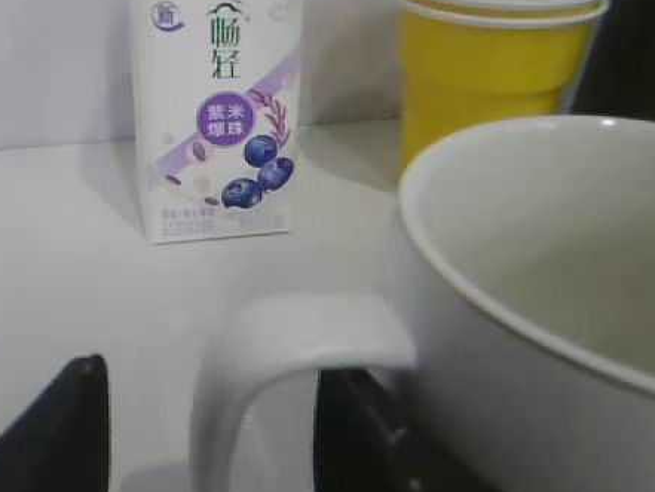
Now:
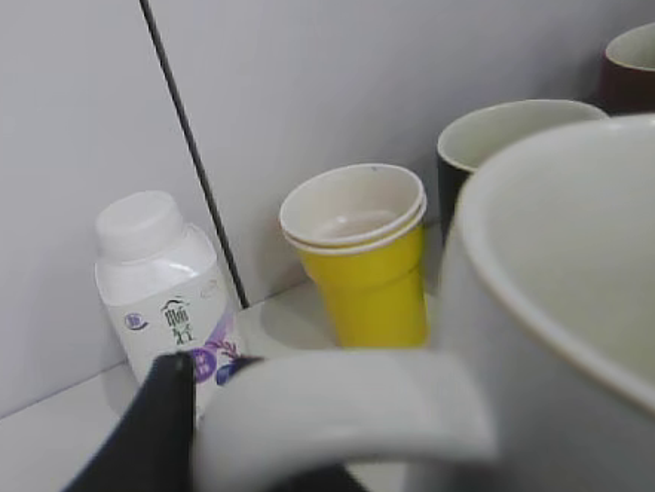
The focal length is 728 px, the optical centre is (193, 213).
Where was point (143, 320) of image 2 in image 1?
[178, 18]
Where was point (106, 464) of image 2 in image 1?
on the gripper
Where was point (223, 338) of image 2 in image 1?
[275, 92]
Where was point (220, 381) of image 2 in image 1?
[251, 158]
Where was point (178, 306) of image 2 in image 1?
[233, 17]
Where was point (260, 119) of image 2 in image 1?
out of view
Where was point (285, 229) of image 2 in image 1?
out of view
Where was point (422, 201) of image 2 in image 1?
out of view
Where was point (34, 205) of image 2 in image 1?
out of view
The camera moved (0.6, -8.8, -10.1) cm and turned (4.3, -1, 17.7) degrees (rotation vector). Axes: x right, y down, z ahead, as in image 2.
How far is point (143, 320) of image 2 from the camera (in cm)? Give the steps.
Same point in image 1: (178, 18)
Lens distortion: small
With the camera's turn undone = (178, 18) rotated by (-4.3, 1, -17.7) degrees = (141, 86)
Disparity in y = 86 − 320 = -234 px
Pixels from centre = 86 − 213 = -127 px
Depth = (focal length × move down − pixels from centre × move ahead) ÷ disparity = (728 × (-8.8) − (-127) × (-10.1)) ÷ (-234) = (-6406.4 − 1282.7) ÷ (-234) = -7689.1 ÷ (-234) = 32.9 cm
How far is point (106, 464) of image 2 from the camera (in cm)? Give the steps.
Same point in image 1: it moves with the camera, so can't triangulate
Depth ≈ 8.4 cm
